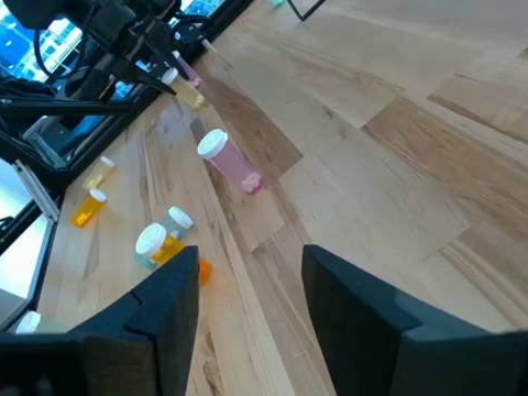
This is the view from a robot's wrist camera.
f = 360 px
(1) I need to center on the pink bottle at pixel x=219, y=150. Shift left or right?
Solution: Left
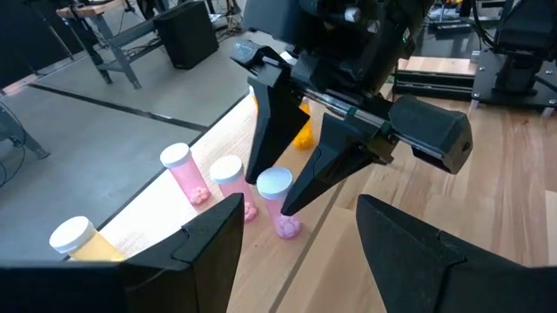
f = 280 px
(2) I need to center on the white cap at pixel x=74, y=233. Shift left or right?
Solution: Left
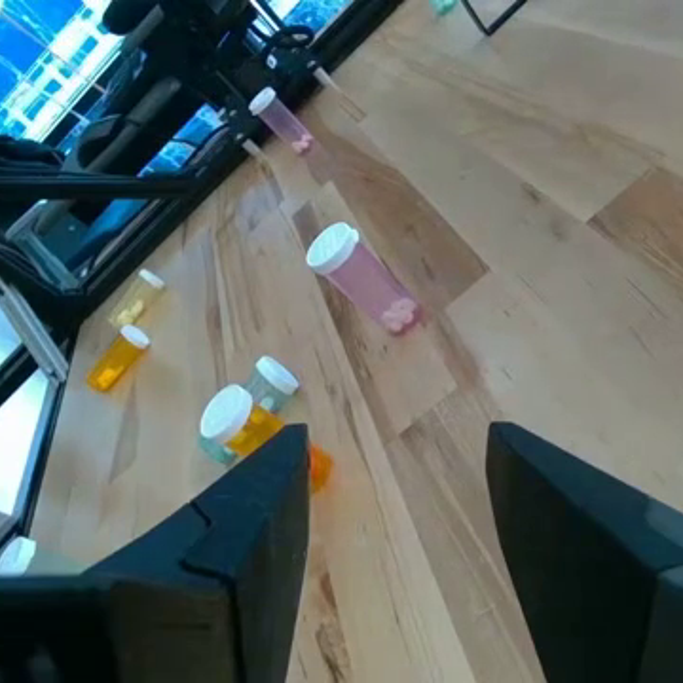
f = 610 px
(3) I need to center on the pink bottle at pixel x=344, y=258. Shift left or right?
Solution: Left
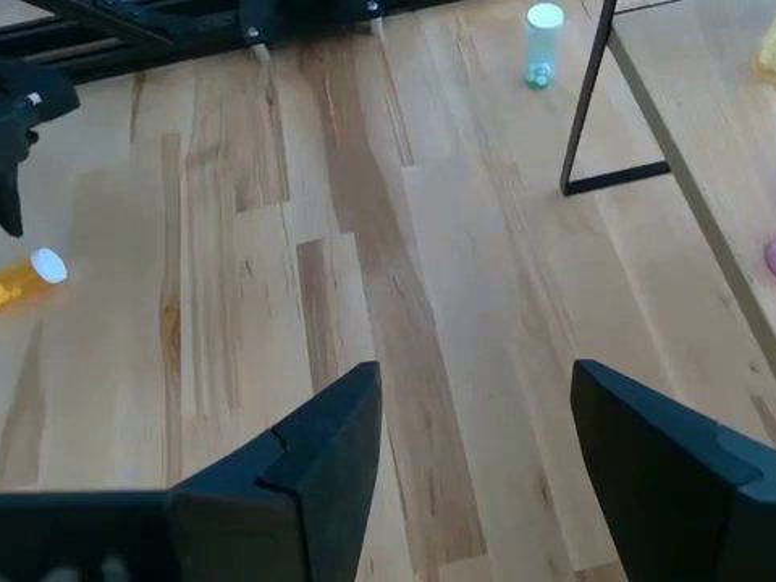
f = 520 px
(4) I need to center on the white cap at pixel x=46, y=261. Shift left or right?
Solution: Left
